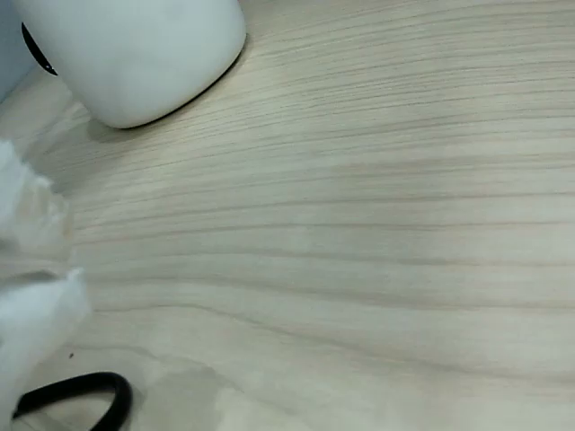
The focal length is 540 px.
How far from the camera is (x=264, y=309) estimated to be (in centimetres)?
11.1

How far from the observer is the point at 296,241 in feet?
0.398

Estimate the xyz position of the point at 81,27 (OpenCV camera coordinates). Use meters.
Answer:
(-0.079, -0.069, 0.154)

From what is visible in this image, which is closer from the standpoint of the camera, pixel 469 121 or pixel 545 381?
pixel 545 381

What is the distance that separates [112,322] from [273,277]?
0.047 m

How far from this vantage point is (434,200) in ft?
0.368

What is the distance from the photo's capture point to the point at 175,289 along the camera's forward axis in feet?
0.417

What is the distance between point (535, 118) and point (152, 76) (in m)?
0.131

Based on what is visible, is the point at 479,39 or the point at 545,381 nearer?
the point at 545,381

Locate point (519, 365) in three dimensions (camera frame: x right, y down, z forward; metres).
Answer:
(0.034, 0.023, 0.079)

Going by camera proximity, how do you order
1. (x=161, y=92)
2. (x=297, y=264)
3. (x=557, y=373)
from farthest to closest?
(x=161, y=92) > (x=297, y=264) > (x=557, y=373)

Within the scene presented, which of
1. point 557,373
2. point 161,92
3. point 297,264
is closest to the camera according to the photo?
point 557,373

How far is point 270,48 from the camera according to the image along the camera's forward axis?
205mm

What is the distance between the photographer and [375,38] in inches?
6.92

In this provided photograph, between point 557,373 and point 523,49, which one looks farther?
point 523,49

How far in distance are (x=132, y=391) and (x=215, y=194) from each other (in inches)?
2.43

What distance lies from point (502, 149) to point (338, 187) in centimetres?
4.1

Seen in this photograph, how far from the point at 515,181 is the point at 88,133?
0.199 metres

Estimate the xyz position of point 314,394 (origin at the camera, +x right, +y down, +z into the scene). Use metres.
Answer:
(0.000, 0.030, 0.092)

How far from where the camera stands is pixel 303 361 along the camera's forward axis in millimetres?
98

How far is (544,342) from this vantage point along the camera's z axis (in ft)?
0.261

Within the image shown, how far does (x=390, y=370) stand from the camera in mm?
89

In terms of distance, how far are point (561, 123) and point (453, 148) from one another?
0.028 meters
